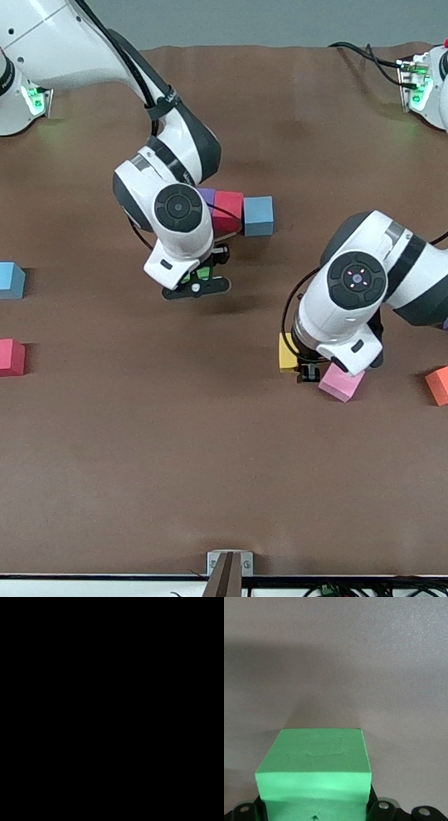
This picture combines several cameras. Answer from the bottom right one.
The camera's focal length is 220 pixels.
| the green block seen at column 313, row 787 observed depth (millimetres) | 113 |
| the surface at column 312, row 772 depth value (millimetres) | 111 |
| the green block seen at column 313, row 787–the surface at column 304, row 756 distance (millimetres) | 20 |
